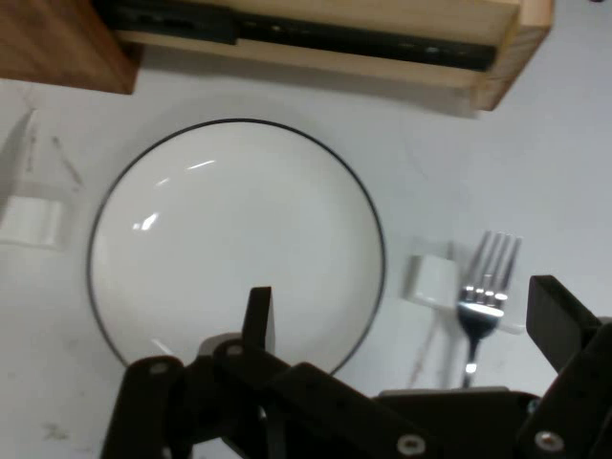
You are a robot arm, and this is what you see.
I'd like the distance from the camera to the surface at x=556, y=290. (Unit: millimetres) About 167 mm.
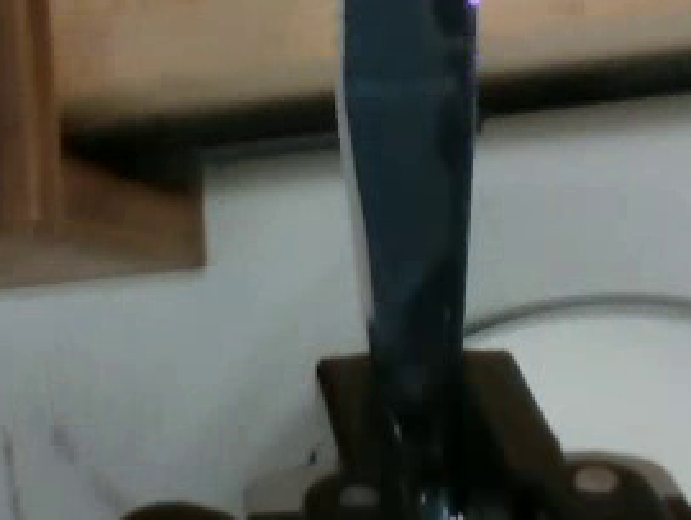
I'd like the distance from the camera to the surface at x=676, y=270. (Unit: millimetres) About 413 mm.
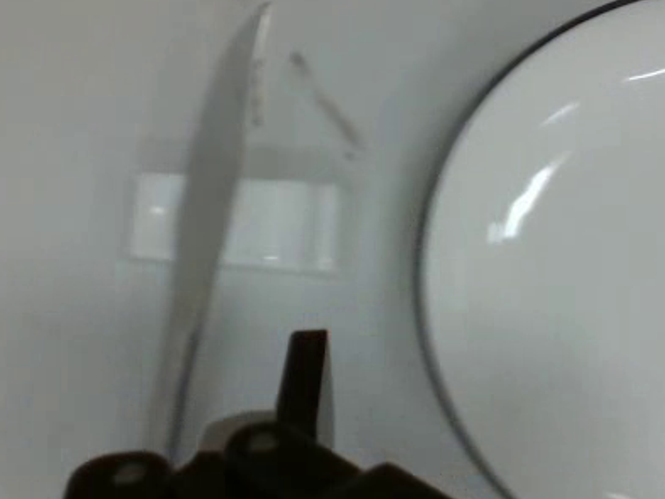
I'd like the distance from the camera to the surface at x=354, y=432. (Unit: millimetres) About 349 mm.
